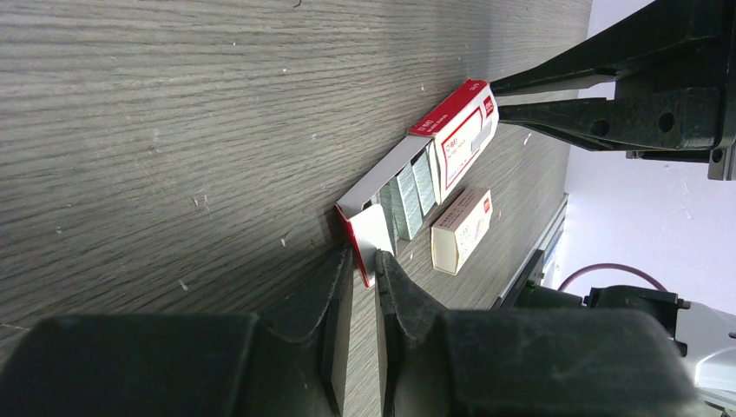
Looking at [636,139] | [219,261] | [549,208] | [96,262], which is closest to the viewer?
[96,262]

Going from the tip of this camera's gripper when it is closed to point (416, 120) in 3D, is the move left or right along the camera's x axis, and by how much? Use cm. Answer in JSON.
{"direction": "right", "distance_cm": 2.6}

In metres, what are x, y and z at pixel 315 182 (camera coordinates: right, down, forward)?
(-0.018, -0.010, 0.131)

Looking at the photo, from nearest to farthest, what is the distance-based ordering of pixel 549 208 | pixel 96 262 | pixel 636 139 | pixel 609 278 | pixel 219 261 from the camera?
pixel 96 262 → pixel 219 261 → pixel 636 139 → pixel 549 208 → pixel 609 278

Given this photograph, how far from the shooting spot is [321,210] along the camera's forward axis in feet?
0.449

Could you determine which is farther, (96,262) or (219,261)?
(219,261)

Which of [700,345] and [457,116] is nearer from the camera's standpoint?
[457,116]

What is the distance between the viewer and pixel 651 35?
0.150 metres

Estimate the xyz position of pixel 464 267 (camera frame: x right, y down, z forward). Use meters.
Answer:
(0.072, 0.042, 0.280)

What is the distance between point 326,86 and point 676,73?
0.150 m

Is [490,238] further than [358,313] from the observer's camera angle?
Yes

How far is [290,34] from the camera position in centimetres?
11.1

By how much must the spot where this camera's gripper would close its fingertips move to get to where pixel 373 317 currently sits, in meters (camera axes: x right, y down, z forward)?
(0.005, 0.034, 0.032)

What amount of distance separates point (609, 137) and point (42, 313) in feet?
0.689

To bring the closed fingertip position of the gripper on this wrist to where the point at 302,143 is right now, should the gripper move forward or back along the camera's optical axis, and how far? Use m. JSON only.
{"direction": "back", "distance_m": 0.026}

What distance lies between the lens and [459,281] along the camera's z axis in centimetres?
27.5

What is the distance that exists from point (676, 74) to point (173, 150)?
0.196m

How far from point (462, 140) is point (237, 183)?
0.393 feet

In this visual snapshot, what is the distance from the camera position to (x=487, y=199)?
0.242 meters

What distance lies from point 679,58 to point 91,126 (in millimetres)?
208

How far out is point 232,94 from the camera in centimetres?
9.9

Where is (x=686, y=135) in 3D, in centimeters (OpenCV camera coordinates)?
(11.9, -2.8, 13.8)

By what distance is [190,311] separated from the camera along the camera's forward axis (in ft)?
0.330

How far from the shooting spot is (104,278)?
0.082 metres

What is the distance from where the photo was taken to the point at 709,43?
0.139 m

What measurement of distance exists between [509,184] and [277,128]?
10.84 inches

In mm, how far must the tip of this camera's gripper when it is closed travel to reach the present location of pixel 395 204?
26
